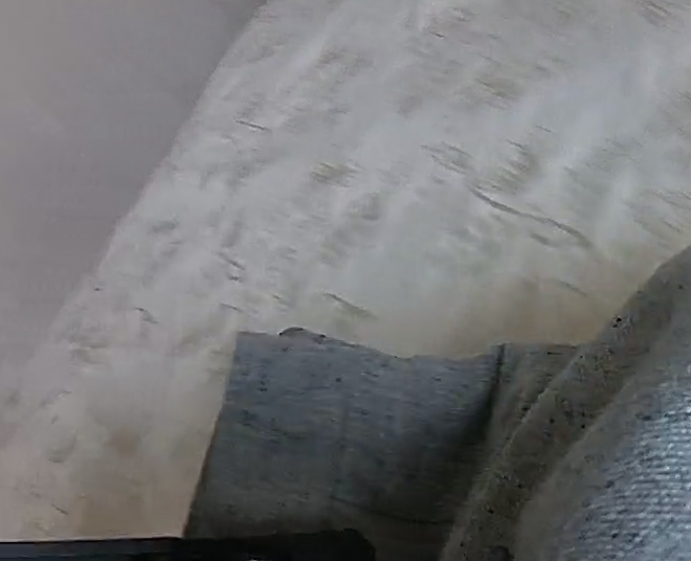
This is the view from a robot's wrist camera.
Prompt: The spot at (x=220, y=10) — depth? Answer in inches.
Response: Depth: 70.7 in.

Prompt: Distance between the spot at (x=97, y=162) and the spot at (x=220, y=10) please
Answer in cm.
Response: I get 47.5 cm.

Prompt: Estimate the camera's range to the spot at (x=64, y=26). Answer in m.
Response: About 1.598 m from the camera.

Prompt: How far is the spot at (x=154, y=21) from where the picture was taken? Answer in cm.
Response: It's roughly 171.0 cm from the lens.

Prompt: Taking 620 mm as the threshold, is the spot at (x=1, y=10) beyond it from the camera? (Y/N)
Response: Y.

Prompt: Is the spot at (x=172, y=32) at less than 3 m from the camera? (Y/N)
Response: Y.

